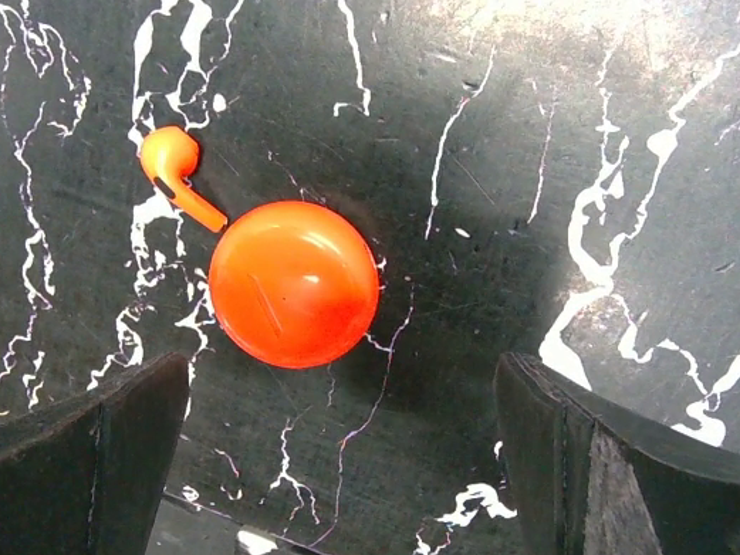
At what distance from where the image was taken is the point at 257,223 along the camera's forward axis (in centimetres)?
15.1

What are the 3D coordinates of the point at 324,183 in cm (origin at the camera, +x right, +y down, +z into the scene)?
(-1.3, -2.7, 16.5)

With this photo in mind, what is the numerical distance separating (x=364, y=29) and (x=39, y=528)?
0.13 meters

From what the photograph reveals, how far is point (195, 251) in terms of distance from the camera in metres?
0.18

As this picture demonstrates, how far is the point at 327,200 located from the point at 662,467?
11.8 centimetres

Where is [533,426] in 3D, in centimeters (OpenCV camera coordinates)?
(3.5, 3.2, 11.9)

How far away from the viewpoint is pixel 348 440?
190 mm

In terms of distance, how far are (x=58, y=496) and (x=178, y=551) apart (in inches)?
6.25

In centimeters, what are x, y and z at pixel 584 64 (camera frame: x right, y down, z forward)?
(5.5, -5.5, 14.6)

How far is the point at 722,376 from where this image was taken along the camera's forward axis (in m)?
0.16

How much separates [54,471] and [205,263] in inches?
4.01

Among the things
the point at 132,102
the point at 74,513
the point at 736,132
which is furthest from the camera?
the point at 132,102

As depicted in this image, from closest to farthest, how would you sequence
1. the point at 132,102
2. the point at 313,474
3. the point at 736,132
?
the point at 736,132
the point at 132,102
the point at 313,474

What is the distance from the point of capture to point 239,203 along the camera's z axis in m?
0.17

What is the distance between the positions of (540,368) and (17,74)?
0.565 ft

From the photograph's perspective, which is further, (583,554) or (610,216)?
(610,216)

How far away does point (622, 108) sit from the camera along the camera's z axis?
14.7cm

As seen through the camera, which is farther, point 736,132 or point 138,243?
point 138,243

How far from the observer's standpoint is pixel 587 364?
0.555 feet

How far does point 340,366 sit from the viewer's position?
0.18 meters

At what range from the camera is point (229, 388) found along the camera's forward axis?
0.19m

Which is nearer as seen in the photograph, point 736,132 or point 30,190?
point 736,132

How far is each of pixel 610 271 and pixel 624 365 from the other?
0.03m
